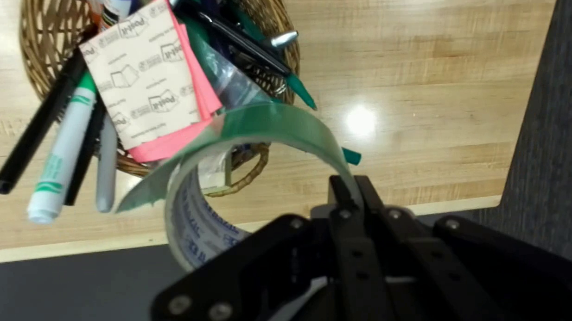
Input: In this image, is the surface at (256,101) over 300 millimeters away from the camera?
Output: no
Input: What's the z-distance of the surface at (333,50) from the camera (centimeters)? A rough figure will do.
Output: 35 centimeters
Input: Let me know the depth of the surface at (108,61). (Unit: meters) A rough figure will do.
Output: 0.22 meters
